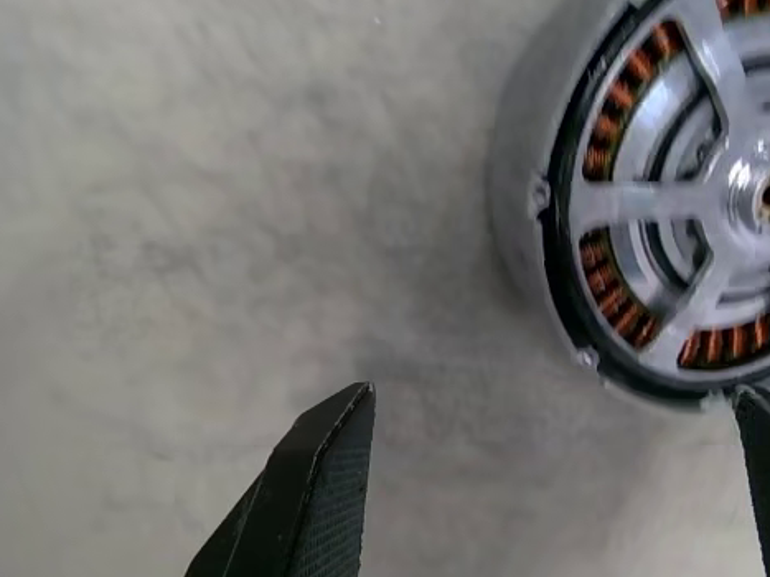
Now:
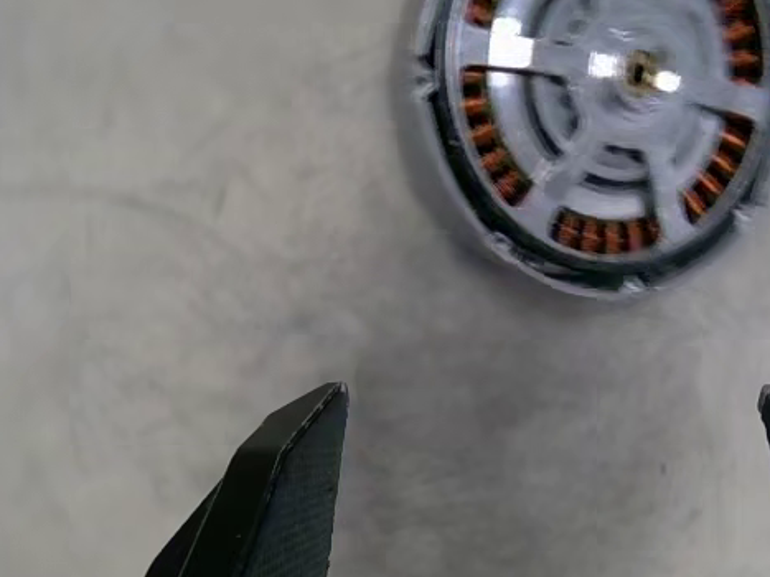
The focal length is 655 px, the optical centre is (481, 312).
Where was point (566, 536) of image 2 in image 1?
[484, 462]
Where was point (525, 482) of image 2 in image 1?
[455, 395]
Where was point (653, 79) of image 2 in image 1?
moved
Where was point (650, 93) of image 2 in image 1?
moved
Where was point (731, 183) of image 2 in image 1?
moved
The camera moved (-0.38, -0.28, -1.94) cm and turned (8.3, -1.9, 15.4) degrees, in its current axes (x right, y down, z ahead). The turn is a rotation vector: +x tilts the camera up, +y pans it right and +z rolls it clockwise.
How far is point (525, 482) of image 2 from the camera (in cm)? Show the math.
Match in image 1: (455, 395)
Lens distortion: small
Corrected for the turn = (455, 395) rotated by (-8.3, 1.9, -15.4) degrees = (513, 494)
Shift in x = 513 - 525 = -12 px
Pixels from centre = 513 - 481 = 32 px
Depth = (focal length × move right - pixels from centre × move ahead) / shift = (655 × (-0.38) - 32 × (-1.94)) / (-12) = (-248.9 - (-62.08)) / (-12) = -186.82 / (-12) = 15.6 cm
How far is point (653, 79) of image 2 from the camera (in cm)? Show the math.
Match in image 1: it moved, so can't triangulate
Depth ≈ 13.4 cm
